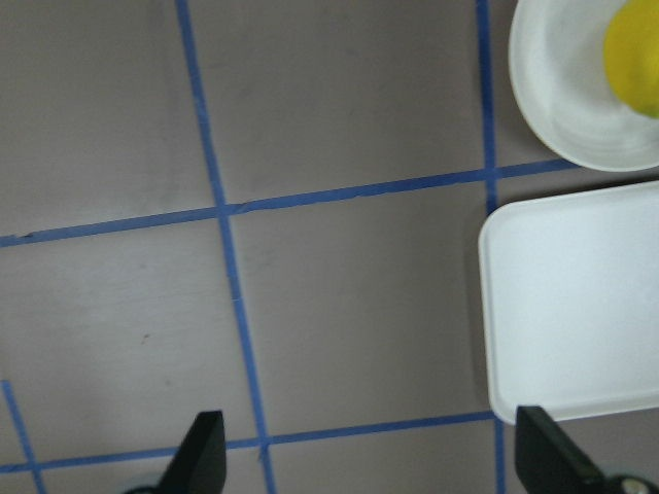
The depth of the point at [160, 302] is 17.6 inches.
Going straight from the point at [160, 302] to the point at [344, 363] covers 7.3 inches.
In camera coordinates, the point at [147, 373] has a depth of 18.3 inches.
